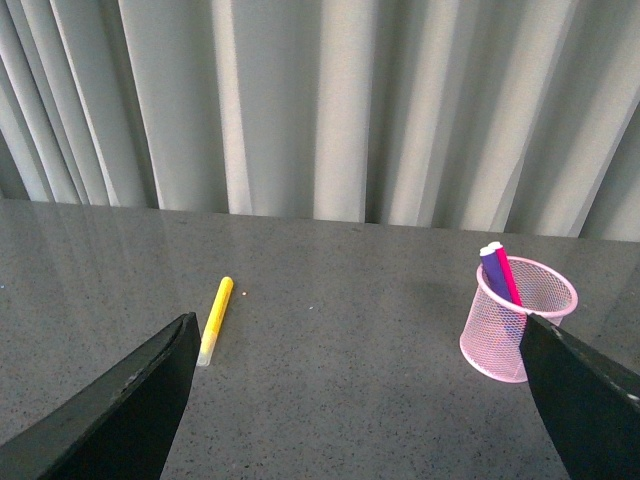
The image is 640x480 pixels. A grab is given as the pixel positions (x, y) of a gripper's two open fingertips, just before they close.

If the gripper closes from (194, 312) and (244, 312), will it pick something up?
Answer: Yes

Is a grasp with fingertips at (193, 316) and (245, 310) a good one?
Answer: Yes

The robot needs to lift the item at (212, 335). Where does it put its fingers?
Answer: [[202, 318], [232, 319]]

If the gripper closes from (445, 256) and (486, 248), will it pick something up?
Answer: No

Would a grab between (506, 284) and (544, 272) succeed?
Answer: No

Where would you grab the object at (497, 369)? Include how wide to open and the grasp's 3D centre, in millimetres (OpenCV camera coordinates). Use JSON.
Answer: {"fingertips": [[477, 259], [540, 312]], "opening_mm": 86, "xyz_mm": [174, 35, 372]}

